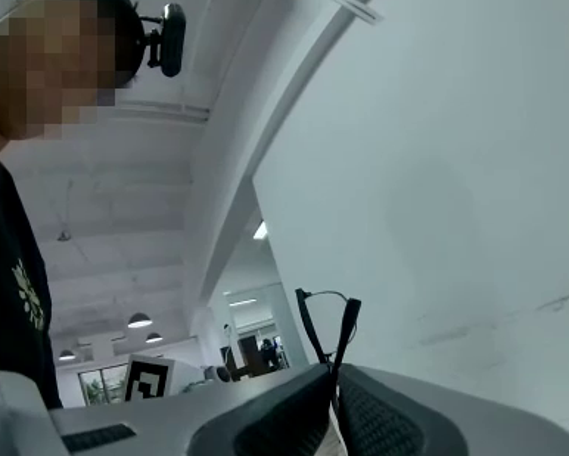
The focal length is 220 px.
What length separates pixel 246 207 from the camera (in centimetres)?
172.7

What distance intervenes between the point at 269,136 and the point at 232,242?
1261 mm

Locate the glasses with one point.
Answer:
(335, 325)

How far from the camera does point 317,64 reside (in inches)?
33.43

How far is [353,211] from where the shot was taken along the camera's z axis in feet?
2.299

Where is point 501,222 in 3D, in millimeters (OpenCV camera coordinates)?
(437, -26, 324)

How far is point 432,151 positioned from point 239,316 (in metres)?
5.067

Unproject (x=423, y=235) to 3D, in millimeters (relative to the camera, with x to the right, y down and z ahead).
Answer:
(345, 12, 487)

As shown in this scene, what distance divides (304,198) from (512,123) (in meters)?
0.747

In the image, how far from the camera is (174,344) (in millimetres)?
6084

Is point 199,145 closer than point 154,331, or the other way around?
point 199,145

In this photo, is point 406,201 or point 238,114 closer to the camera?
point 406,201

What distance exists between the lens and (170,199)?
11.815 feet

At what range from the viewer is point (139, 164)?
2.810 m

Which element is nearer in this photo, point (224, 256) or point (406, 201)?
point (406, 201)

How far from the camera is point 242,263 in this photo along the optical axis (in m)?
4.696

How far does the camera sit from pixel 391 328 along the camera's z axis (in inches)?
22.23

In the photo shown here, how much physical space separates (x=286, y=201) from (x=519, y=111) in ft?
2.986
